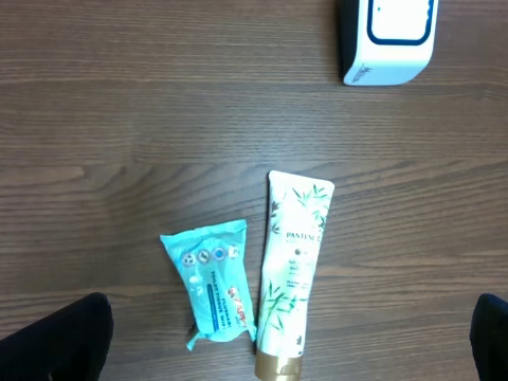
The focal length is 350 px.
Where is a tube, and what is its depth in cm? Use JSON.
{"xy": [300, 194], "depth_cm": 37.3}
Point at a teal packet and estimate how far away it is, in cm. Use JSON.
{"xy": [205, 249], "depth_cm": 34.8}
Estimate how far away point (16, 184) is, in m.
0.334
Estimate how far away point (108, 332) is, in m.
0.096
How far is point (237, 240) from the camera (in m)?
0.358
